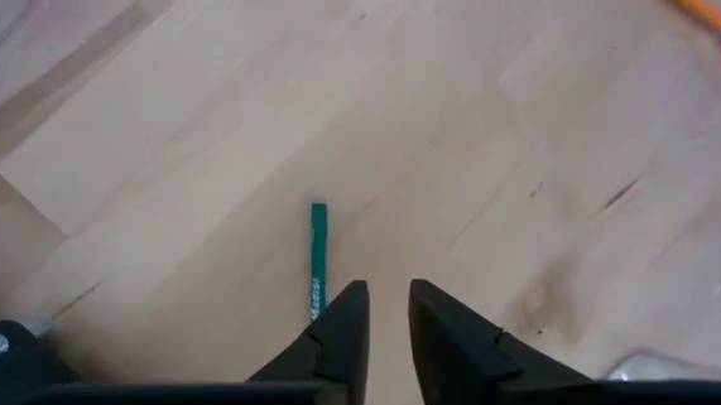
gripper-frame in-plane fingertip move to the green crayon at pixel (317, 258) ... 27 millimetres to the left, 31 millimetres down
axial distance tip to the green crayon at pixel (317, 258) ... 101 millimetres
